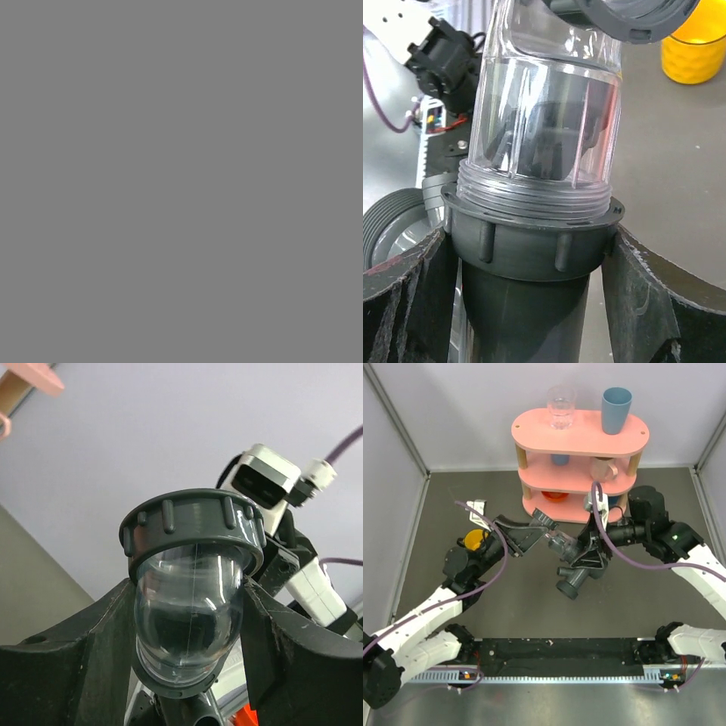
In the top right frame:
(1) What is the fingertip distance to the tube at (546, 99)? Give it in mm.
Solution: 64 millimeters
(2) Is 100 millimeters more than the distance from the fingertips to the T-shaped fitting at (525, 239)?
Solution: yes
